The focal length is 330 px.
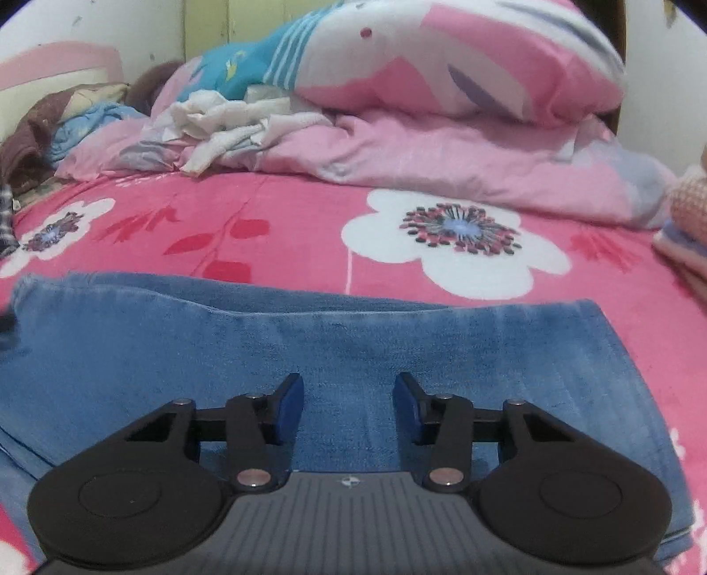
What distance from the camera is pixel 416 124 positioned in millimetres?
524

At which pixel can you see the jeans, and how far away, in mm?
(309, 354), 168 mm

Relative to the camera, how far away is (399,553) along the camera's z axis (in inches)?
1.54

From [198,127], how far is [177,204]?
23.2 cm

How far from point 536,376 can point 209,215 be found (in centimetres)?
37.8

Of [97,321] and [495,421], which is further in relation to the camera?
[97,321]

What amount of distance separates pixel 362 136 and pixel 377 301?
37.0 centimetres

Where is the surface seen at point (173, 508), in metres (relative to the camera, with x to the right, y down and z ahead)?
(-0.031, 0.036, 0.043)

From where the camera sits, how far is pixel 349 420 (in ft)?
0.465

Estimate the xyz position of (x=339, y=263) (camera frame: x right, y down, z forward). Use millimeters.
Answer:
(-10, -35, 284)

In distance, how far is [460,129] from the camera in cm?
47.4

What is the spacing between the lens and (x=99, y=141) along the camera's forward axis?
623mm

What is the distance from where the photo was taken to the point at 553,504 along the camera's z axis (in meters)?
0.043

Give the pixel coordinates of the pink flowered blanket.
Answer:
(286, 221)

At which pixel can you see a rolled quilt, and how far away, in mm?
(442, 67), 429 mm

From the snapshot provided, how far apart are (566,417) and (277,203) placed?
0.369 meters

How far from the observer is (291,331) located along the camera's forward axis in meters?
0.177

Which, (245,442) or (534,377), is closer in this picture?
(245,442)

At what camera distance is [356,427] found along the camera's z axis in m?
0.139

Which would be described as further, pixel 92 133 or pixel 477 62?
pixel 92 133

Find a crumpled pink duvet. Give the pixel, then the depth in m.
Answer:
(442, 155), 0.419 m
